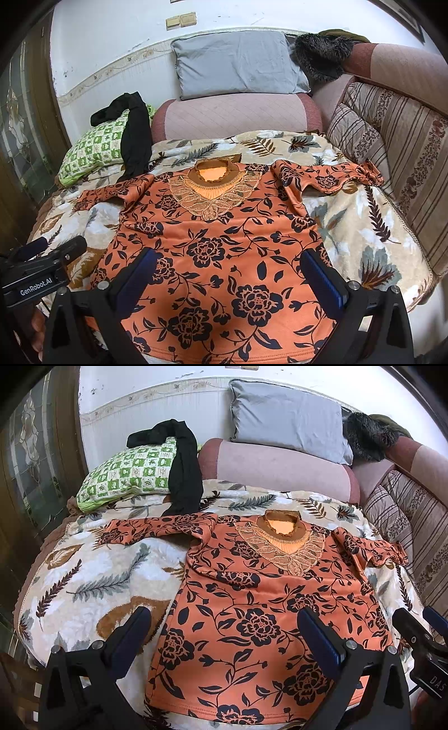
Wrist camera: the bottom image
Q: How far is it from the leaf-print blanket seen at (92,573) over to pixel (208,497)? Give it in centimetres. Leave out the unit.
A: 45.5
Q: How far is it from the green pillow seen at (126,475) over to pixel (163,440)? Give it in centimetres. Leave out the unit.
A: 22.7
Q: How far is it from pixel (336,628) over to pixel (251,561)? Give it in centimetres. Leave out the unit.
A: 23.8
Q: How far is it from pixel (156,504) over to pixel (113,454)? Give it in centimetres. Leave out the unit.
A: 74.5
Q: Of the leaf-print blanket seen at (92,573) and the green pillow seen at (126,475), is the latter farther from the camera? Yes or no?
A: yes
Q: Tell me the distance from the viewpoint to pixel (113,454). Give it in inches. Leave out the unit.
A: 32.0
